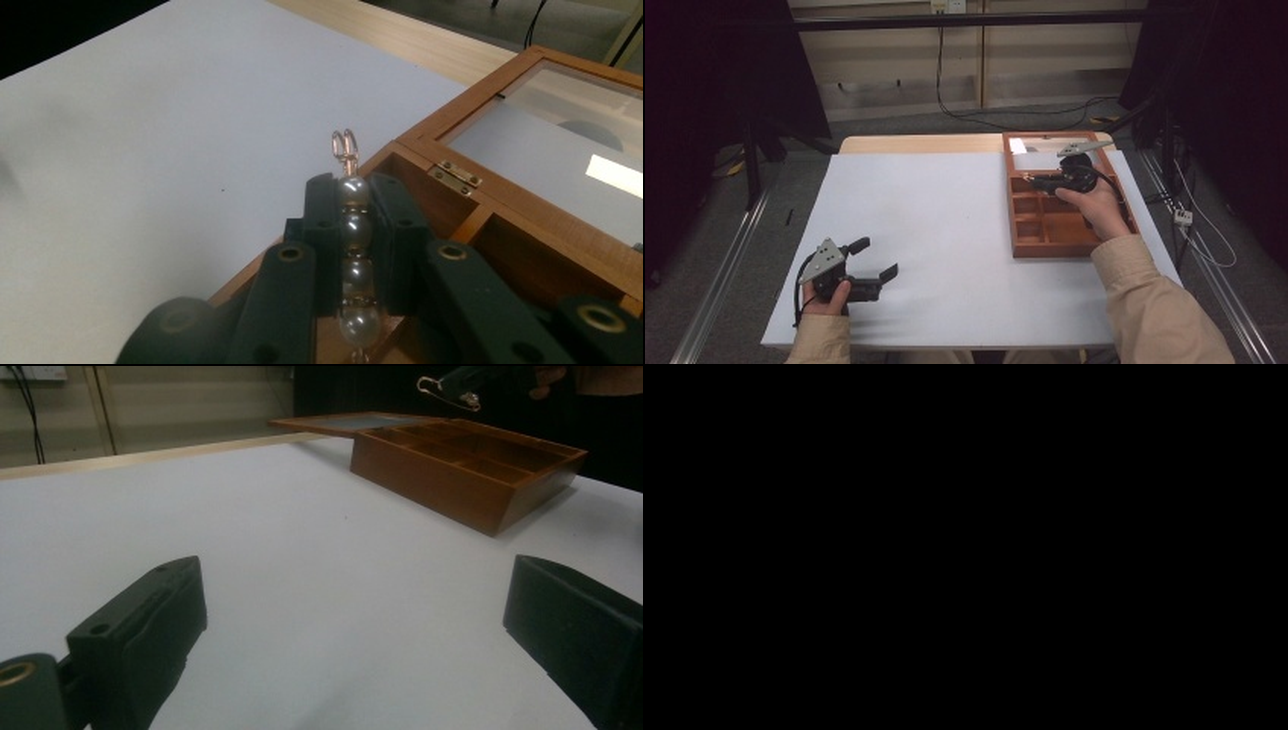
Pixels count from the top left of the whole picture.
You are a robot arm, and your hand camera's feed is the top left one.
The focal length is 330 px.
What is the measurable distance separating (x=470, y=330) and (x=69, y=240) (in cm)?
29.9

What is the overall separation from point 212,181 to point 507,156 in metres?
0.23

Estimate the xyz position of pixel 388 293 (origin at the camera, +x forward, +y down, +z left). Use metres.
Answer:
(0.074, 0.025, -0.015)

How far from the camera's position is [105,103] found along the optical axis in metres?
0.36

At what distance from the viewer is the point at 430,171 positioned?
0.18m

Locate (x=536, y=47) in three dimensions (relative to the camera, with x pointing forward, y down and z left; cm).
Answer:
(28.2, -11.6, -18.6)

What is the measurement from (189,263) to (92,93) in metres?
0.28

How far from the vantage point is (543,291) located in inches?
6.44

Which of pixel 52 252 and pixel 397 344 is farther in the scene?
pixel 52 252

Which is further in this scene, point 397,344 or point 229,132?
point 229,132

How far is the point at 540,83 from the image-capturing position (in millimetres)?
269

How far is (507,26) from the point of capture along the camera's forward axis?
4.890 feet

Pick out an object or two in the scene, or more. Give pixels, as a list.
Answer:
- glass-panelled hinged lid (553, 155)

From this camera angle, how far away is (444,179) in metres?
0.18

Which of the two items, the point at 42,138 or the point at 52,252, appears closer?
the point at 52,252

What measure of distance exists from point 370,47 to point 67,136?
325mm

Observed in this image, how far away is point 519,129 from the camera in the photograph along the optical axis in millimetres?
256

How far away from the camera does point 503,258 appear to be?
0.17 m
